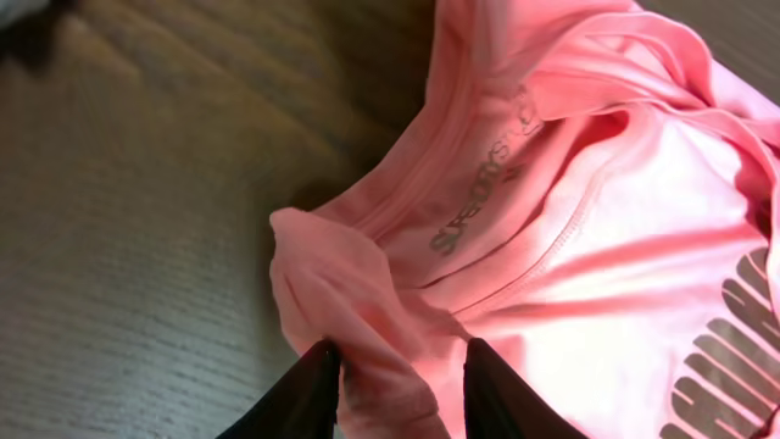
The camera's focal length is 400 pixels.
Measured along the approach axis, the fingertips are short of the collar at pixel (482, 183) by 0.07m.
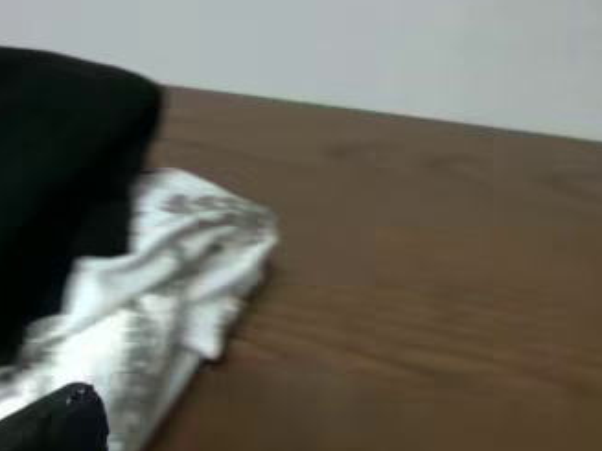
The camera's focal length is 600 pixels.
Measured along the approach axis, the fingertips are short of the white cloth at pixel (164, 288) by 0.14m.
